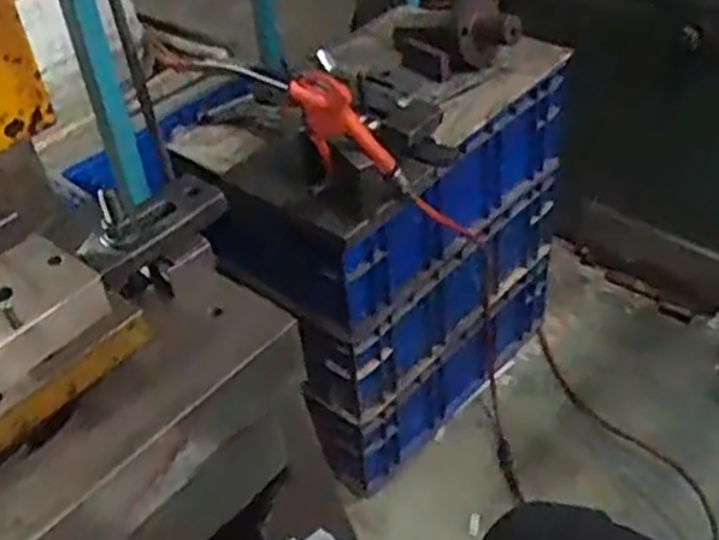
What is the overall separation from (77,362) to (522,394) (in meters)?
1.046

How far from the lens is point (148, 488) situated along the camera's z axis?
558 mm

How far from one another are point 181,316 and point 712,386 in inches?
39.97

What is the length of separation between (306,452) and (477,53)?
577mm

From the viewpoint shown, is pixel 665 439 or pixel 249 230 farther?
pixel 665 439

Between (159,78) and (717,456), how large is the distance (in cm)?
147.4

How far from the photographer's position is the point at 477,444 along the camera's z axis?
4.397 feet

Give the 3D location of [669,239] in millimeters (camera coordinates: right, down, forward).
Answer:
(531, -53, 1465)

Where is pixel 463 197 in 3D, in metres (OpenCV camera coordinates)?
(0.134, -0.094, 1.100)

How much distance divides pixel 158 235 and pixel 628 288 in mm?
1095

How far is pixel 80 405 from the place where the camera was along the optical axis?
54.5 centimetres

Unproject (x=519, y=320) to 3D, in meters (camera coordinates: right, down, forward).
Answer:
(0.262, 0.082, 1.397)

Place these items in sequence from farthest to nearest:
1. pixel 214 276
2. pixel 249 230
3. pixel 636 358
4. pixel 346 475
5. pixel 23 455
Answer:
pixel 636 358, pixel 346 475, pixel 249 230, pixel 214 276, pixel 23 455

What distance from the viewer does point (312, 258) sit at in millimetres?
962

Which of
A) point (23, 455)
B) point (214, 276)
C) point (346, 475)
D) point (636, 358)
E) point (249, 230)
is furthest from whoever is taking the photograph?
point (636, 358)

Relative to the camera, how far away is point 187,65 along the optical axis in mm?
1994

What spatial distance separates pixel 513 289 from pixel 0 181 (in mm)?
880

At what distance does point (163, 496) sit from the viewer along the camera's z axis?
22.29 inches

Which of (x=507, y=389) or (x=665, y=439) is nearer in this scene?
(x=665, y=439)

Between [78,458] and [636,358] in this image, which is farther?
[636,358]

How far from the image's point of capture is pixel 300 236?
0.945m

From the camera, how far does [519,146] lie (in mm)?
1195

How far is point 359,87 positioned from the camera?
3.232 ft
